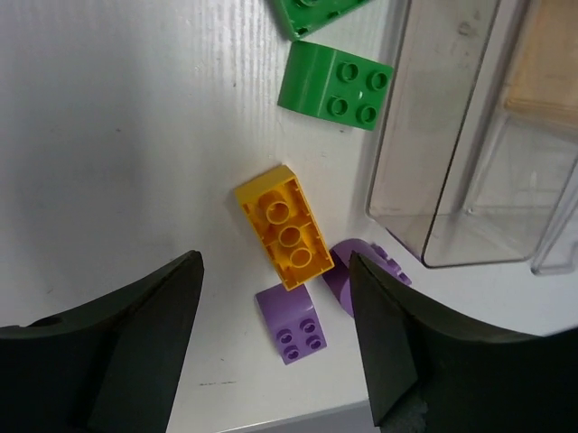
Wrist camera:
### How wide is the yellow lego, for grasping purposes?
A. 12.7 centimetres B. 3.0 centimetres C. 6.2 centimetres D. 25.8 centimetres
B. 3.0 centimetres

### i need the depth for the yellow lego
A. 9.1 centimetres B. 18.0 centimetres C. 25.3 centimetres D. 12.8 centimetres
B. 18.0 centimetres

